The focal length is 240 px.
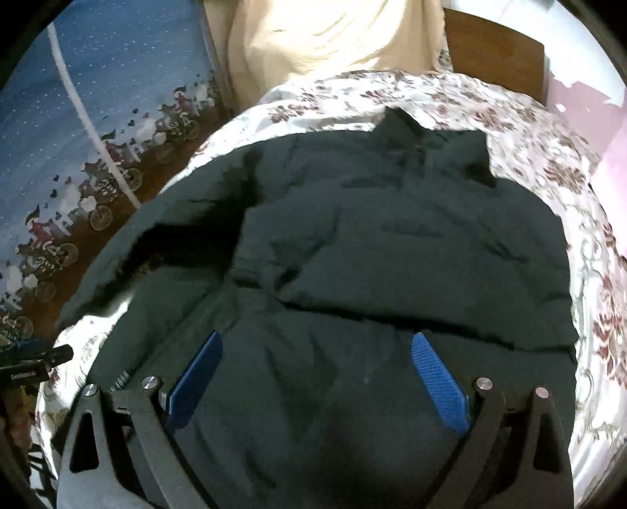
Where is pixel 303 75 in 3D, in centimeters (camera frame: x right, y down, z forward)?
(-5.4, -88.1, 86.6)

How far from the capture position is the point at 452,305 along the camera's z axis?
0.19m

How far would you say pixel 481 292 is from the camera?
0.620 ft

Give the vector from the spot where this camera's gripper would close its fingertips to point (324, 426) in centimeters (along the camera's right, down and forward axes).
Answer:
(0.6, 8.9, 2.8)

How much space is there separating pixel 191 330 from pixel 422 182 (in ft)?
1.18

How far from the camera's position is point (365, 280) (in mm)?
207

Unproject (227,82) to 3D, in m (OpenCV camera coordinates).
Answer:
(-0.488, -1.021, 0.998)

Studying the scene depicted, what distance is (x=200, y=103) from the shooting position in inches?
32.40

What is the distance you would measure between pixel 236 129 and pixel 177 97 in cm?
56.4

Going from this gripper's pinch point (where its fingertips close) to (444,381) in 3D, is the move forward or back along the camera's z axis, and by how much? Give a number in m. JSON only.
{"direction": "back", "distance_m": 0.056}

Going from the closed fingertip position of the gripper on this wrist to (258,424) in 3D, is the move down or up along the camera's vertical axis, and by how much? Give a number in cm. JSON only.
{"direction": "down", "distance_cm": 8.2}

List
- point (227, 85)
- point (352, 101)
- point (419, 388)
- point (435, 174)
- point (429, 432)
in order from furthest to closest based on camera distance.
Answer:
1. point (227, 85)
2. point (352, 101)
3. point (435, 174)
4. point (419, 388)
5. point (429, 432)

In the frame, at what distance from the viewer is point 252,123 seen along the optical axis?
0.49 metres

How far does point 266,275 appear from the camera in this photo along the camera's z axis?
0.814 feet

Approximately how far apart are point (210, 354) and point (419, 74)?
144.2 centimetres

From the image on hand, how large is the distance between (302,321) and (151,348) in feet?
0.51

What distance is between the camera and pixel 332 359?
196 millimetres

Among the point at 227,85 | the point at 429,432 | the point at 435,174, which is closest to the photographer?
the point at 429,432

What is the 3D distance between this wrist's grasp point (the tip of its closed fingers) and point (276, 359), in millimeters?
84

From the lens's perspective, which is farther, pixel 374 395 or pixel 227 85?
pixel 227 85

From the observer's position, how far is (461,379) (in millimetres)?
67

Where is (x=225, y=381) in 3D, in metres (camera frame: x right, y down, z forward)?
(-0.072, 0.094, 0.168)

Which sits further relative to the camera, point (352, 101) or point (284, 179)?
point (352, 101)

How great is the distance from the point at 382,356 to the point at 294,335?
8.0 centimetres

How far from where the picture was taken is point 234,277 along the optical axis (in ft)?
0.84

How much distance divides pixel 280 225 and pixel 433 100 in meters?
0.72

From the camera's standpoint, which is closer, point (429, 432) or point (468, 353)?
point (429, 432)
